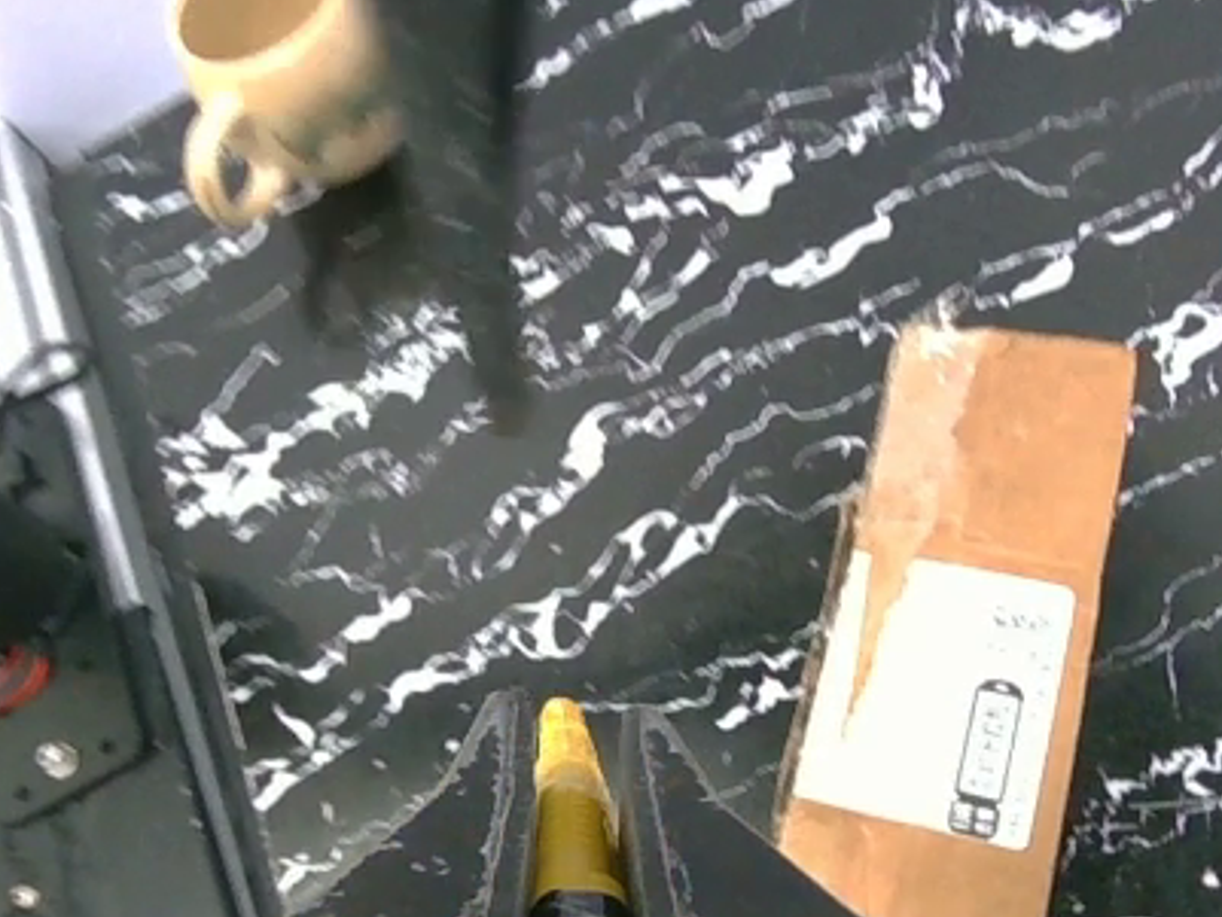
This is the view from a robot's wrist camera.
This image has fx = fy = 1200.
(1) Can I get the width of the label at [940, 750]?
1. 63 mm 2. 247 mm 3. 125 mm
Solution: 1
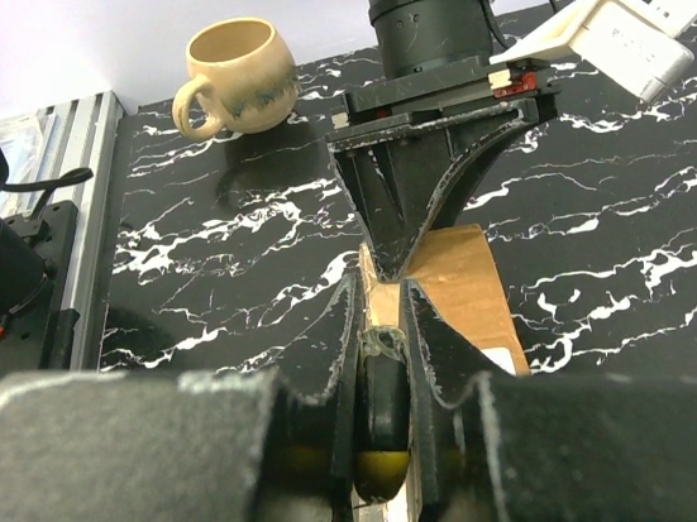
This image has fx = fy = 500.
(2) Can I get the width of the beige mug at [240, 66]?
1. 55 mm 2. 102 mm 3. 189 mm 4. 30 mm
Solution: 2
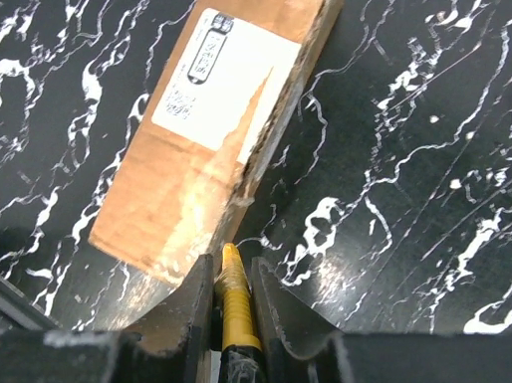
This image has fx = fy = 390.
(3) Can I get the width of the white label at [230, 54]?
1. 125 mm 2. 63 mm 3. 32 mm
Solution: 2
